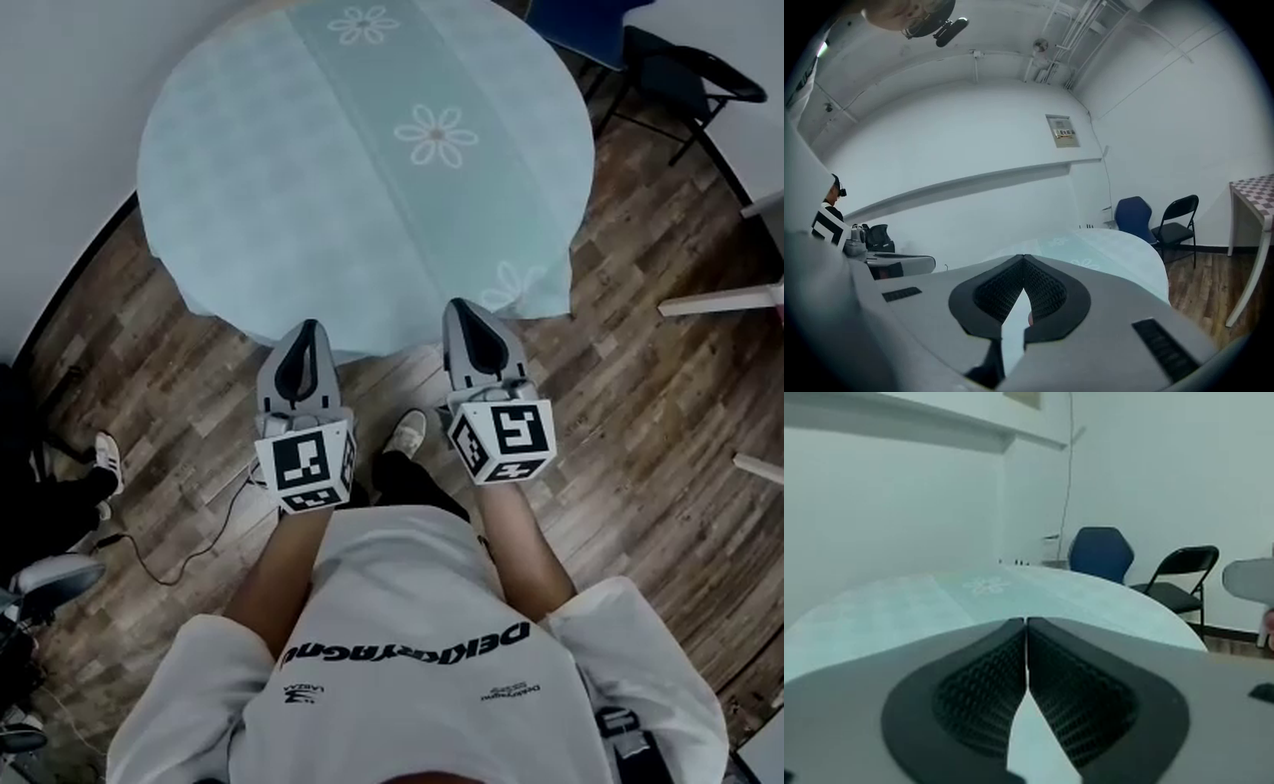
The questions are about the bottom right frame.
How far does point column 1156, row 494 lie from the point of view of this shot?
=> 1.66 m
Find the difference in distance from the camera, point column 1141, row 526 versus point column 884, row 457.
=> 0.90 m
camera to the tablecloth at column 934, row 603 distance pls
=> 0.72 m
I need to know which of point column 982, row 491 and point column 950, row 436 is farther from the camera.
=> point column 982, row 491
